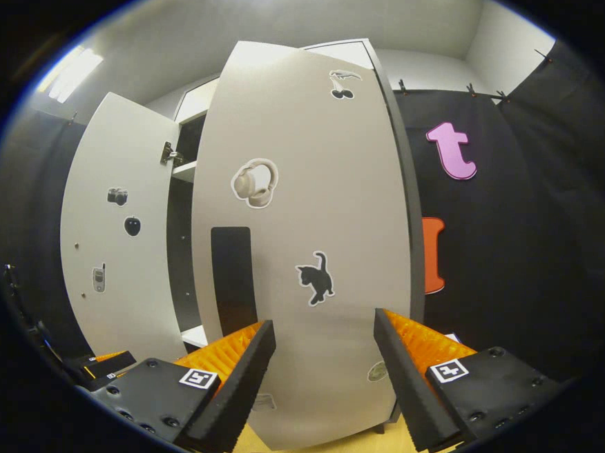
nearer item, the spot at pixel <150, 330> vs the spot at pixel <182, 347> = the spot at pixel <150, 330>
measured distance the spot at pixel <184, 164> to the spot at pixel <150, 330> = 0.498 m
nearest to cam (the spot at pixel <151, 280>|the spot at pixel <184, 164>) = the spot at pixel <151, 280>
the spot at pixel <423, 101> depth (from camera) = 0.713 m
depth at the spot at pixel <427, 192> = 0.689 m
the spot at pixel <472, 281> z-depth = 0.614 m
